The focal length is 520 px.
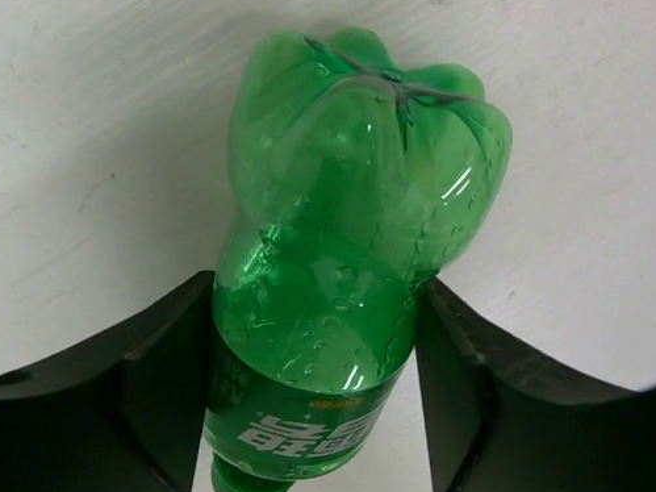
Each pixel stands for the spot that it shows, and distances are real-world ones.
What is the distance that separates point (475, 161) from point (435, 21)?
0.05 m

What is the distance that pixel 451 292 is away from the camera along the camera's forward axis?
0.13 metres

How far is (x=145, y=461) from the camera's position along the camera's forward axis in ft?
0.30

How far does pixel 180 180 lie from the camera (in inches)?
5.79

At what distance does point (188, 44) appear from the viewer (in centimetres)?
12.7

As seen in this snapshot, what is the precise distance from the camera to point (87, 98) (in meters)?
0.13

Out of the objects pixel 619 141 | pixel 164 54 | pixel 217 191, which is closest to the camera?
pixel 164 54

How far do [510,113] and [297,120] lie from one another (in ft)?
0.28

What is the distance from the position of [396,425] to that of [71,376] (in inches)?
7.22

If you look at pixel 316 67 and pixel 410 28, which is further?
pixel 410 28

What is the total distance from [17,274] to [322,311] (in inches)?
3.87

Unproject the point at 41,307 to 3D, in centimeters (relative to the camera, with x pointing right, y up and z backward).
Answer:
(-8.8, -1.9, -16.0)

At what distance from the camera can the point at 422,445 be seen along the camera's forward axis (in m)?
0.25

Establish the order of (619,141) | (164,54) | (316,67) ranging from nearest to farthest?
1. (316,67)
2. (164,54)
3. (619,141)

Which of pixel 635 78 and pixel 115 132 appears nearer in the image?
pixel 115 132

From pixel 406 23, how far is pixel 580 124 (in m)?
0.07

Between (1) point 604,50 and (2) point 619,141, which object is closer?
(1) point 604,50

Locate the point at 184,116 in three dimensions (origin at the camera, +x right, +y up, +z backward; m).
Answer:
(-0.038, 0.035, -0.137)

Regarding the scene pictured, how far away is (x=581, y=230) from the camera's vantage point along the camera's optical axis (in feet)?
0.64

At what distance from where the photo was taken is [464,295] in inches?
7.82

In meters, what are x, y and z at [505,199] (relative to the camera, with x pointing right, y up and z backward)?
(0.062, 0.016, -0.177)

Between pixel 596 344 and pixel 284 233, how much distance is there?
18.8cm

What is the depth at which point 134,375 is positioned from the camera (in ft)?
0.28
